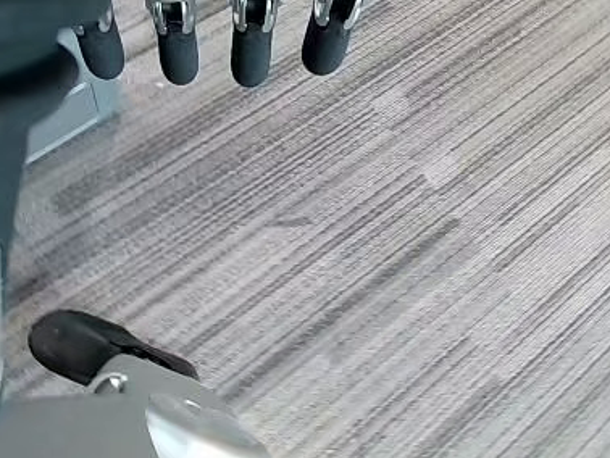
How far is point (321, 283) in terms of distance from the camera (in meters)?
0.576

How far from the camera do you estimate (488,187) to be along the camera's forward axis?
0.668 metres

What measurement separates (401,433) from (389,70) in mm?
424

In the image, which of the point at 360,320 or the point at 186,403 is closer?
the point at 186,403

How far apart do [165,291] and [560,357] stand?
46.8 centimetres

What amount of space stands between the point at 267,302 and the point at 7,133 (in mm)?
503

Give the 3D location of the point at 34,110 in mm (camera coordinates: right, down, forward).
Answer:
(-34, -15, 60)

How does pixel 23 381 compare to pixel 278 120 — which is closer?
pixel 23 381

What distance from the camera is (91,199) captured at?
506mm

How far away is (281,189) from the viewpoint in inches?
22.81

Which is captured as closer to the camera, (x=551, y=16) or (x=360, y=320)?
(x=360, y=320)

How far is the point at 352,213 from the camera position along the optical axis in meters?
0.603

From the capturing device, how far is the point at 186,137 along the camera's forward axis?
55.2cm

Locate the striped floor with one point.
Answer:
(497, 205)

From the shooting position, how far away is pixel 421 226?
0.630 m

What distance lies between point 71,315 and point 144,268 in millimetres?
85

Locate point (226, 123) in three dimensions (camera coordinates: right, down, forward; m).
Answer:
(-0.089, -0.122, 0.572)

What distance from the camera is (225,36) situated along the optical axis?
1.940ft
